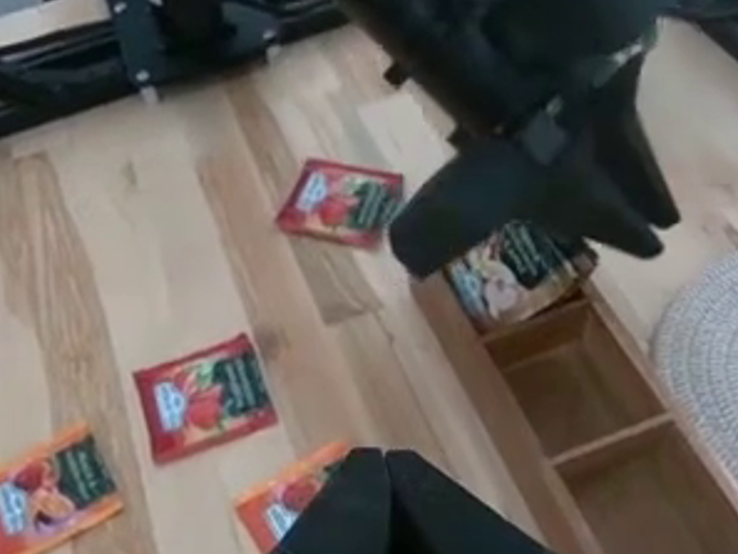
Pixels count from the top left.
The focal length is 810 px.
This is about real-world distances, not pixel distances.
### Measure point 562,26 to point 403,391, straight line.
23cm

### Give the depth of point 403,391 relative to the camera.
47cm

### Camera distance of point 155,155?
61cm

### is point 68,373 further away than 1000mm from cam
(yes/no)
no

